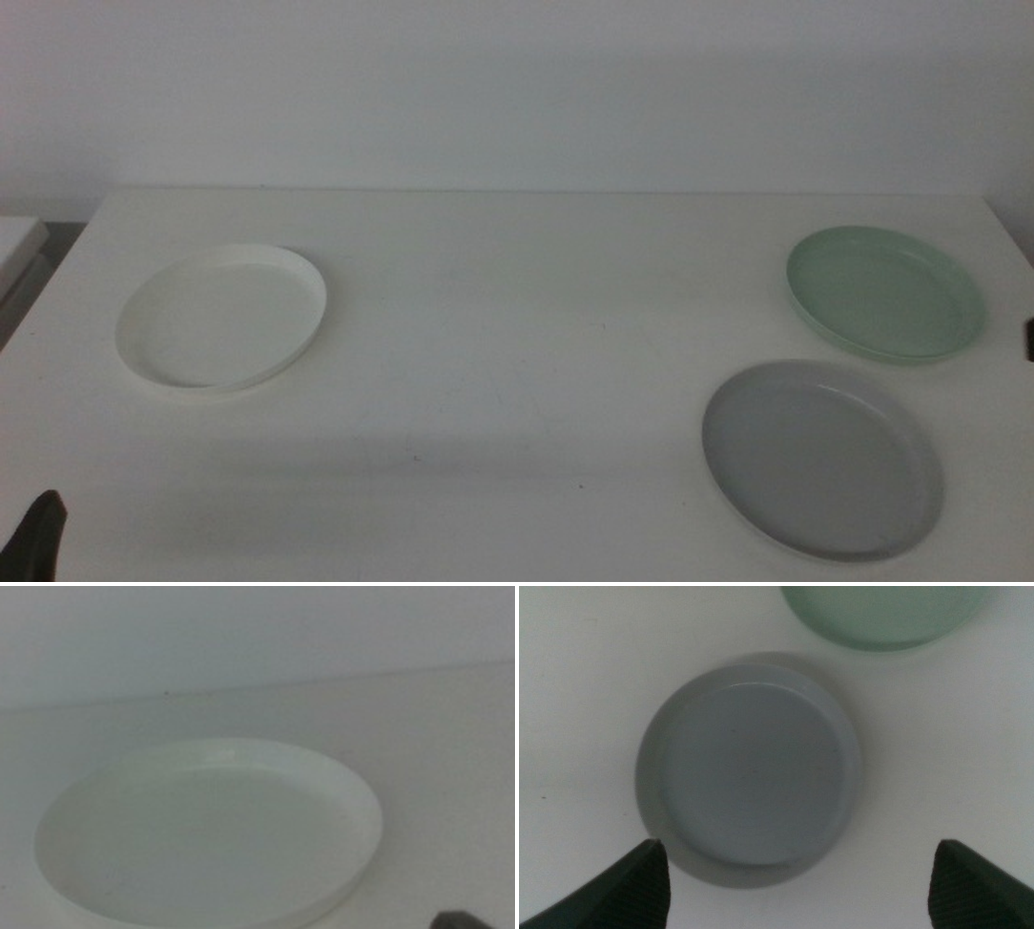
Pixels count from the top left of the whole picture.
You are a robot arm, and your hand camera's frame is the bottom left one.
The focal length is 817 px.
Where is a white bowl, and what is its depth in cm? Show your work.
Pixel: (210, 841)
Edges: (35, 844), (378, 844)
Apparent span = 378 - 35 = 343 px
Real span ≈ 18.0 cm
Depth = focal length × real span / apparent span = 817 × 18.0 / 343 = 42.9 cm
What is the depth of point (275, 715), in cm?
57.9
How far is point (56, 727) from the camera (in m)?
0.607
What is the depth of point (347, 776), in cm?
46.0
